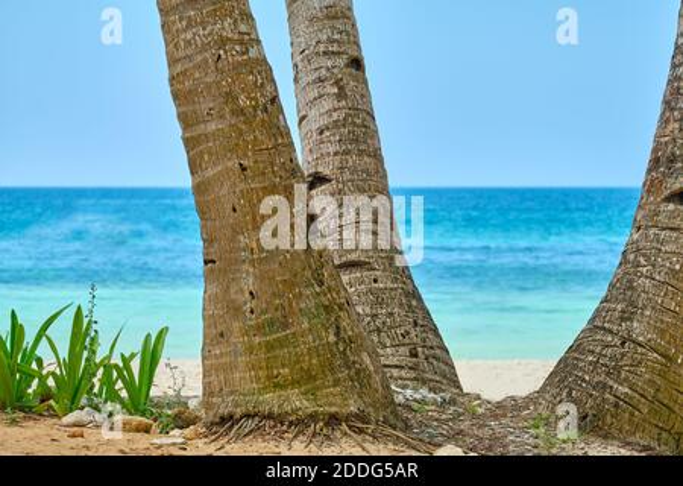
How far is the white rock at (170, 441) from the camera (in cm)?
629.7
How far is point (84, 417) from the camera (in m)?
6.898
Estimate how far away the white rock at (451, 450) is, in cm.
631.2
